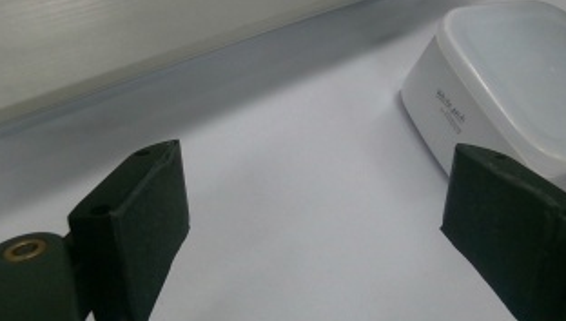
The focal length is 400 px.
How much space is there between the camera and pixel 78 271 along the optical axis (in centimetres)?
7.3

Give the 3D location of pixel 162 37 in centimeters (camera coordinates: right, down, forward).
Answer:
(-7.0, -7.1, 23.2)

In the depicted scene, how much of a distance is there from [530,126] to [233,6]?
0.621 ft

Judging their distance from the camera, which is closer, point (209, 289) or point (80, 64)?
point (209, 289)

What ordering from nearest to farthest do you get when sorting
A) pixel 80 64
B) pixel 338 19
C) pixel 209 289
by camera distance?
pixel 209 289 < pixel 80 64 < pixel 338 19

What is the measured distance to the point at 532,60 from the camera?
22.9 cm

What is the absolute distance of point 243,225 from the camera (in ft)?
0.654

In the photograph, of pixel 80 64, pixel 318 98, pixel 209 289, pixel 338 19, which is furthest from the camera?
pixel 338 19

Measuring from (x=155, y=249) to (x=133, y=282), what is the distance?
12 mm

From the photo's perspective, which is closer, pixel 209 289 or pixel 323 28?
pixel 209 289

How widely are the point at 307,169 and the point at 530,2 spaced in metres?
0.190

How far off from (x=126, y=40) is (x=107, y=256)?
18.1 centimetres

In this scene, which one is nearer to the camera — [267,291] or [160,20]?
[267,291]

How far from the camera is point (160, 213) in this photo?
0.091m

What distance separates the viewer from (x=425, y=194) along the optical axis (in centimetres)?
24.1

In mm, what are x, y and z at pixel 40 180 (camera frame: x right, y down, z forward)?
(-113, 9, 185)

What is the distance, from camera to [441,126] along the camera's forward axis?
0.797 feet

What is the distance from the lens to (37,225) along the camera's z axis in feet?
0.572

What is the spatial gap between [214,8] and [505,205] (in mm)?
221

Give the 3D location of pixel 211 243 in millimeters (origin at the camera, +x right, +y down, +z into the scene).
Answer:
(-35, 41, 190)

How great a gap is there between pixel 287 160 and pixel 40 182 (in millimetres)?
124

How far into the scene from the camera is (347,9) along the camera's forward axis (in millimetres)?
319

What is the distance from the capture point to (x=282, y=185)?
218 mm
